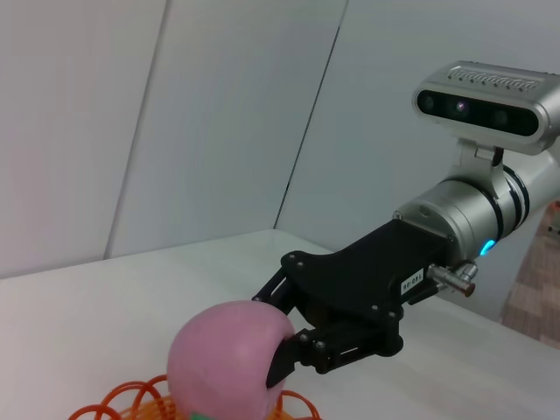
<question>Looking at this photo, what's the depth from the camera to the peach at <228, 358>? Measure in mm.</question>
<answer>243 mm</answer>
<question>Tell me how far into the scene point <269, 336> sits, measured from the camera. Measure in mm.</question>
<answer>255 mm</answer>
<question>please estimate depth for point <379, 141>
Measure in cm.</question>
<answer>85 cm</answer>
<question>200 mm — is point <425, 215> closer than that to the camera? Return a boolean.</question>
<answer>false</answer>
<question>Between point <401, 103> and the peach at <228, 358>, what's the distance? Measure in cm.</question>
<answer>67 cm</answer>
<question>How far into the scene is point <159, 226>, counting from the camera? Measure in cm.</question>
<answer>64 cm</answer>
